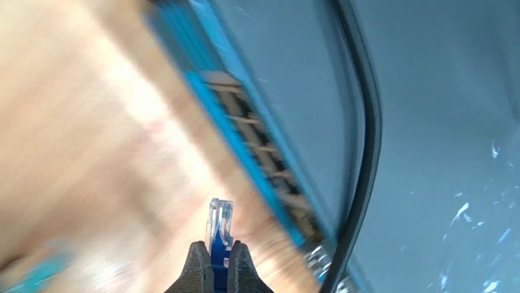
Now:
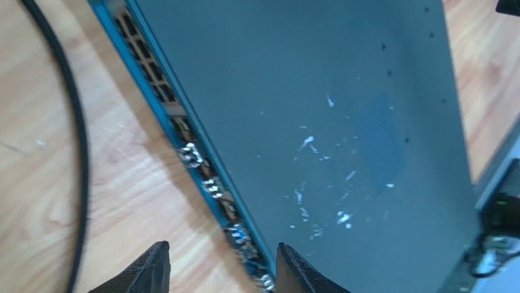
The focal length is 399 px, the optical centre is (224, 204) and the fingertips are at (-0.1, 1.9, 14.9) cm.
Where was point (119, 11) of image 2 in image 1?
[223, 87]
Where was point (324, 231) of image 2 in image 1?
out of view
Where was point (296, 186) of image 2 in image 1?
[442, 268]
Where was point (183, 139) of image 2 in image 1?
[303, 233]
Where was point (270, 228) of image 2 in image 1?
out of view
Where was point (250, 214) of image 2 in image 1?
out of view
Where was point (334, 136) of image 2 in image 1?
[492, 194]
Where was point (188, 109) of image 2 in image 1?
[320, 212]
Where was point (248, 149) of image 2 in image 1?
[394, 244]
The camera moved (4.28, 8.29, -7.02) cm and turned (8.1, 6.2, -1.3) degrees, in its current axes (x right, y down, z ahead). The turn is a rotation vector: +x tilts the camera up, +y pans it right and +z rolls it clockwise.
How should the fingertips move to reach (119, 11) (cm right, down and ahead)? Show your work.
Match in image 1: (223, 87)
Lens distortion: small
Without the rotation = (223, 87) rotated by (-8.1, -6.2, 1.3) degrees = (182, 145)
Shift in y = 145 - 11 = 134 px
Pixels from centre = 145 - 204 = -59 px
Depth = (focal length · move down - pixels from centre · move ahead) / shift = (399 · 8.29 - (-59) · (-7.02)) / 134 = (3307.71 - 414.18) / 134 = 2893.53 / 134 = 21.6 cm
Right of the camera = (x - centre x) · depth / focal length = (119 - 224) · 21.6 / 399 = -5.7 cm
Down from the camera = (y - centre y) · depth / focal length = (11 - 204) · 21.6 / 399 = -10.4 cm
From the fingertips = (right, down, depth) - fingertips = (-5.7, -10.4, 21.6) - (-0.1, 1.9, 14.9) = (-5.6, -12.3, 6.7) cm
Between the fingers? no
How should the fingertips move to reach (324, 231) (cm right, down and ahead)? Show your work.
Match in image 1: out of view, so can't triangulate
Estimated depth ≈ 32.1 cm
Right of the camera = (x - centre x) · depth / focal length = (324 - 224) · 32.1 / 399 = 8.0 cm
Down from the camera = (y - centre y) · depth / focal length = (231 - 204) · 32.1 / 399 = 2.2 cm
From the fingertips = (right, down, depth) - fingertips = (8.0, 2.2, 32.1) - (-0.1, 1.9, 14.9) = (8.1, 0.3, 17.2) cm
Between the fingers? no
